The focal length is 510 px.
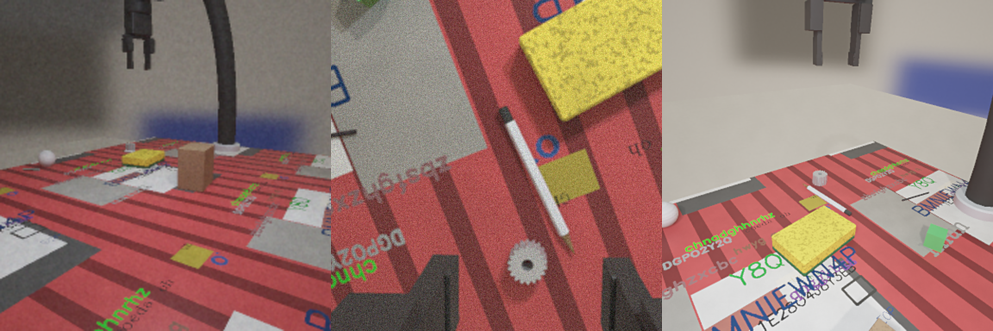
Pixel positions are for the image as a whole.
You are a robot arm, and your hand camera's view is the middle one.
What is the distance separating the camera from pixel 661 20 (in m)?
0.357

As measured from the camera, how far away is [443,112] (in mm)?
404

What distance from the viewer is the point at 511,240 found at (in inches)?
16.24

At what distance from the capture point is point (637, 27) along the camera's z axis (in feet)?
1.178

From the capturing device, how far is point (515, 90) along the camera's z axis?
1.304ft

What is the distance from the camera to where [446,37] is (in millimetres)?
397

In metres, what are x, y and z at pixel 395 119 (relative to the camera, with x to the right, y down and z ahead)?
(-0.080, -0.037, 0.408)

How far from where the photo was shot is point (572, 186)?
1.323 ft

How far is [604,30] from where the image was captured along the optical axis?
1.186 ft

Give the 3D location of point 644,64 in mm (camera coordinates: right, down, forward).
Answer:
(108, -73, 362)

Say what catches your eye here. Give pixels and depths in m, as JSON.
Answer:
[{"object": "sponge", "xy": [605, 43], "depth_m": 0.362}, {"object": "pencil", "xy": [535, 175], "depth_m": 0.397}, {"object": "gear", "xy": [525, 268], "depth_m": 0.400}]
